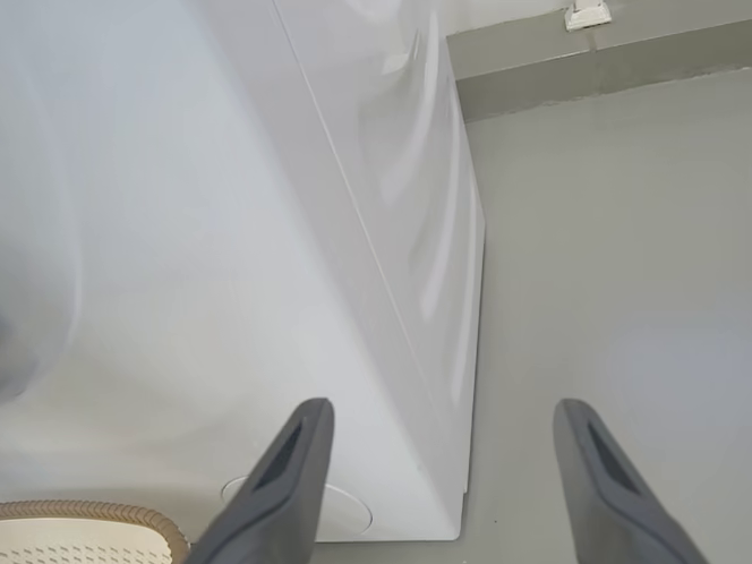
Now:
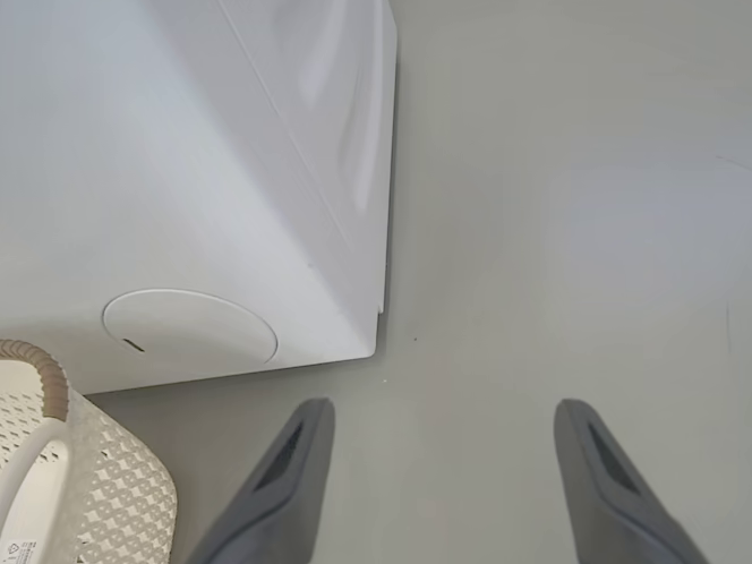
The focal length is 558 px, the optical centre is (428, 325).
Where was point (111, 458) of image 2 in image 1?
out of view
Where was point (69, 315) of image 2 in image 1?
[193, 483]
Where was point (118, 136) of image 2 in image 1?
[285, 368]
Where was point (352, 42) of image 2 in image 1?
[455, 249]
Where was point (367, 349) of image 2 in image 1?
[452, 531]
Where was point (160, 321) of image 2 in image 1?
hidden
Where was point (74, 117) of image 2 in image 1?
[254, 352]
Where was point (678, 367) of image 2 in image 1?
out of view
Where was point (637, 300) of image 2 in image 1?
[715, 509]
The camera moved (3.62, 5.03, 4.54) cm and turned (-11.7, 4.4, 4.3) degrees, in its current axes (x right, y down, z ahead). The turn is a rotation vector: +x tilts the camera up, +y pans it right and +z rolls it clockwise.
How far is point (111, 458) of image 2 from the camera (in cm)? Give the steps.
Same point in image 1: out of view, so can't triangulate
Depth ≈ 32.5 cm
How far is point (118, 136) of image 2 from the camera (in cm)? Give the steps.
Same point in image 1: (285, 368)
Lens distortion: small
With the camera's turn undone = (285, 368) rotated by (11.7, -4.4, -4.3) degrees = (237, 266)
Disparity in y = 266 - 136 = 130 px
Pixels from centre = 266 - 325 = -59 px
Depth = (focal length × move down - pixels from centre × move ahead) / disparity = (558 × 5.03 - (-59) × 4.54) / 130 = (2806.74 - (-267.86)) / 130 = 3074.6 / 130 = 23.7 cm
